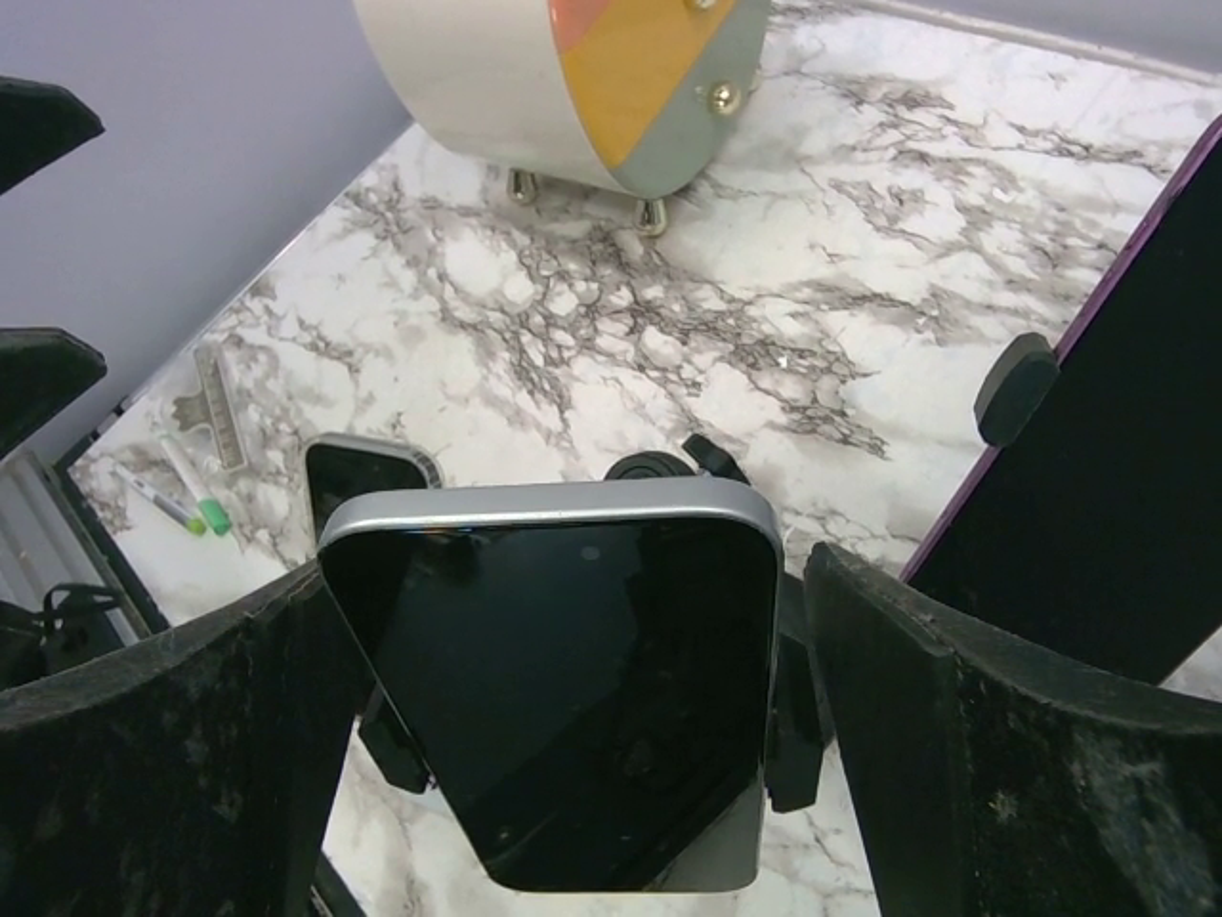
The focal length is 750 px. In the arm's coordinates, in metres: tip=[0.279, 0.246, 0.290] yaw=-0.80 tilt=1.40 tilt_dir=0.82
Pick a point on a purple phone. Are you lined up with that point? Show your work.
Purple phone: pixel (1079, 535)
Where the gripper would land if it went straight down: (762, 759)
Offset right in the image ≈ 0.107 m
Offset up in the image ≈ 0.019 m
Image right, in the arm's axes = (cos(yaw), sin(yaw)) = (cos(-0.80), sin(-0.80)) = (0.697, -0.717)
Image up, in the arm's axes = (-sin(yaw), cos(yaw)) = (0.717, 0.697)
Move = offset right × image right + offset up × image up = 0.107 × (0.697, -0.717) + 0.019 × (0.717, 0.697) = (0.088, -0.063) m
Target = tip + move = (0.279, 0.246) + (0.088, -0.063) = (0.367, 0.183) m
Distance to move = √(0.088² + (-0.063)²) = 0.108 m
Lined up (within 0.02 m)? 0.108 ≥ 0.02, so no
